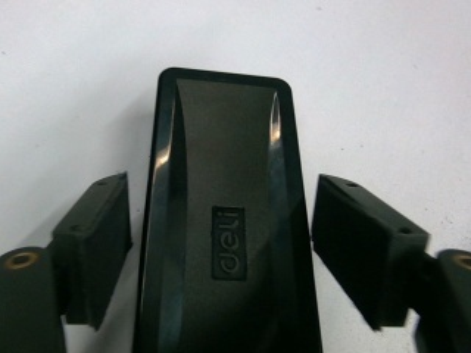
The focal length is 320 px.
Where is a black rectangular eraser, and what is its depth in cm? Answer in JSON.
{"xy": [224, 214], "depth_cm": 7.9}
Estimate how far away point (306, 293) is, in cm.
7.3
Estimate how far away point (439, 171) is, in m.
0.146
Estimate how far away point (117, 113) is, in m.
0.138
